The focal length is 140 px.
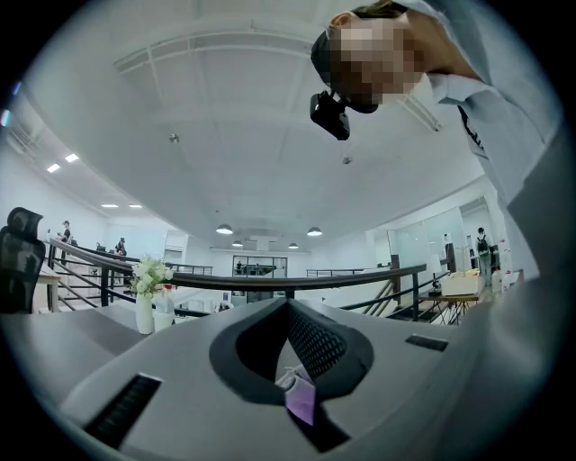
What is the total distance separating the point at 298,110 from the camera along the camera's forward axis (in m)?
1.904

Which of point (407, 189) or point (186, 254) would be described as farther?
point (186, 254)

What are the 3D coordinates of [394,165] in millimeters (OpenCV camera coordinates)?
(2609, -1540, 2605)

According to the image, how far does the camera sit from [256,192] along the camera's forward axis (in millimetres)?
4333

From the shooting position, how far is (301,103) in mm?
1783

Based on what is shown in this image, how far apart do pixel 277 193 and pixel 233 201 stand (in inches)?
68.34

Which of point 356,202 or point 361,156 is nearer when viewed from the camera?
point 361,156

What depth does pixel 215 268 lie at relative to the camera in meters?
7.034

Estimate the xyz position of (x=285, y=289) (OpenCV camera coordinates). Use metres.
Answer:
(-0.008, 0.370, 0.782)

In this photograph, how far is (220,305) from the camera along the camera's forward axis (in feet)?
21.451

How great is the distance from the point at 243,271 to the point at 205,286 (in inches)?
278.78

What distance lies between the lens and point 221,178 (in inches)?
142.25

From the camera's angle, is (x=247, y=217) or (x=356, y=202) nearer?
(x=356, y=202)

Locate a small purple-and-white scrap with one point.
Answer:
[301, 395]

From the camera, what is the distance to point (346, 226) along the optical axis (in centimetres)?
451.2

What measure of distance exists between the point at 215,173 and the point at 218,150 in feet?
2.738

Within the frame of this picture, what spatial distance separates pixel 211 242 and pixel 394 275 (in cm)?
737.1

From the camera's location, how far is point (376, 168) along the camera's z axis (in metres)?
3.094
